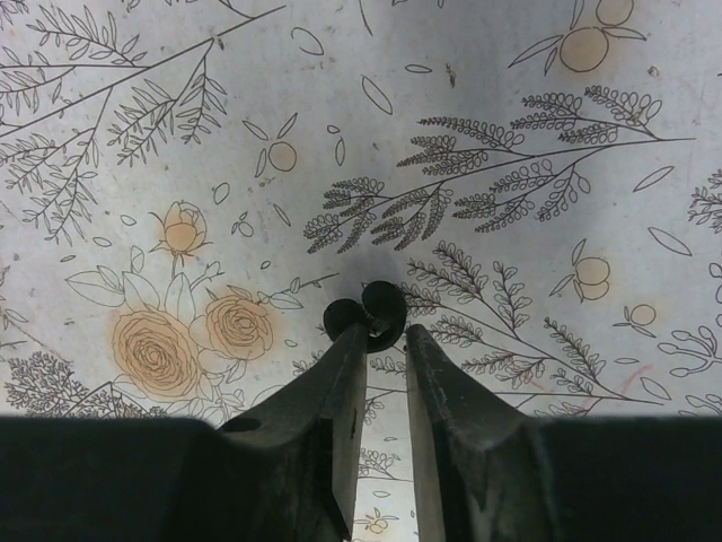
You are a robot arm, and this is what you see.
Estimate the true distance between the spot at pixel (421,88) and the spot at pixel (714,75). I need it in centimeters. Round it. 7 cm
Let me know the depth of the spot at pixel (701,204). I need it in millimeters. 125 mm
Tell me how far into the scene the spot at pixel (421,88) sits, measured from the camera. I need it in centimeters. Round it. 14 cm
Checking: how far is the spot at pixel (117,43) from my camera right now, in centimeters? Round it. 15 cm
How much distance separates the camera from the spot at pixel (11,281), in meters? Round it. 0.20 m
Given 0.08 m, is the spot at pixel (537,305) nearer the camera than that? No
